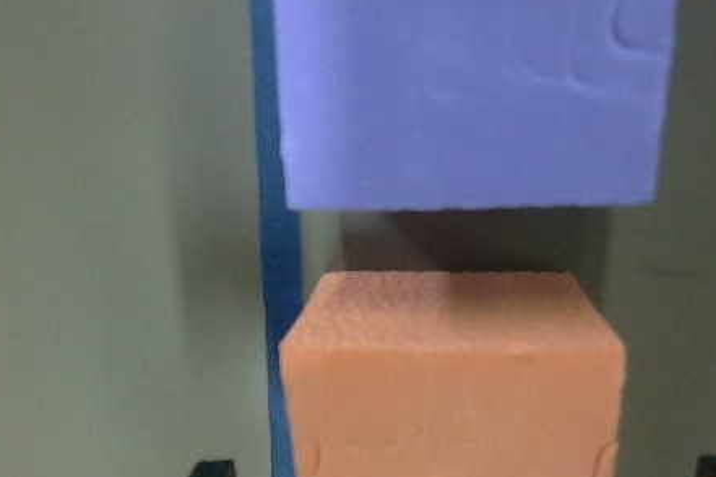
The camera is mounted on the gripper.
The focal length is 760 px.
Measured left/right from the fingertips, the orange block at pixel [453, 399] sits 4 mm to the left.
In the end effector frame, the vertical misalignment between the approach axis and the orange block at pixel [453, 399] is 26 mm up.
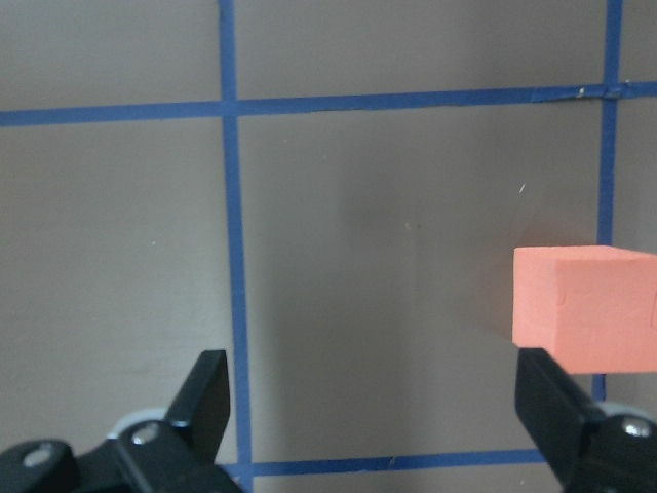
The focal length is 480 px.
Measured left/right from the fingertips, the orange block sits 120 mm to the right.
